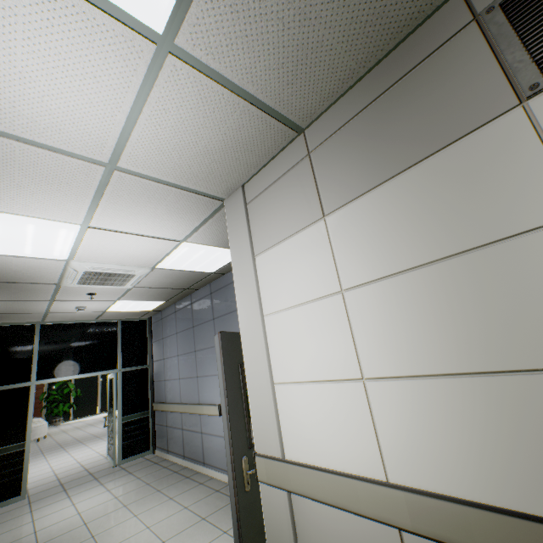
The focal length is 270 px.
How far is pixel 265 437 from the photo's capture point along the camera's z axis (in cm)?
196

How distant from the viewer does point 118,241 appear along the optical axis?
10.0 feet

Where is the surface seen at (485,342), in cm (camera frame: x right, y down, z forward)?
(88, 29, 111)

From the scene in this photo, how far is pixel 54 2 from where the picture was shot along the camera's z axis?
3.57 feet

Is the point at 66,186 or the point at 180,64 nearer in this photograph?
the point at 180,64

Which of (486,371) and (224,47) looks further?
(224,47)

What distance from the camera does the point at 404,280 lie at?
53.8 inches

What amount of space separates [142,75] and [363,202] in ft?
4.46

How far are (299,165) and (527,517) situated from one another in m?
2.05

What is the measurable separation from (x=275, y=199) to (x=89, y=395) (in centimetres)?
2000

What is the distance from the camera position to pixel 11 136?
1628 millimetres

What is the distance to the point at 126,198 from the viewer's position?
92.3 inches

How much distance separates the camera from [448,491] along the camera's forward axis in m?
1.16

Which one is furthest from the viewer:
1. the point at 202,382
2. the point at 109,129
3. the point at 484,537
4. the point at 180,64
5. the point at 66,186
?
the point at 202,382

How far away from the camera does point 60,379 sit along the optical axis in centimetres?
588

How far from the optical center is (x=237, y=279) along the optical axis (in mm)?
2375

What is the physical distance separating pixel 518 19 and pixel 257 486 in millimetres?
3207

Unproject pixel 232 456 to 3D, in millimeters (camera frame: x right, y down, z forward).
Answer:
(-289, 1388, 2033)

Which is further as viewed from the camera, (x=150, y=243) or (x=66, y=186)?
(x=150, y=243)

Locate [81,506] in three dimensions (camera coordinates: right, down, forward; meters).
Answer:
(-3.03, 3.75, 4.34)

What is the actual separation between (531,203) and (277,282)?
4.69ft

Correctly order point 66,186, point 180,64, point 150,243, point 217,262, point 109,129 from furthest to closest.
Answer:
point 217,262
point 150,243
point 66,186
point 109,129
point 180,64

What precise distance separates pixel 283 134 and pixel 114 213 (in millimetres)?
1713
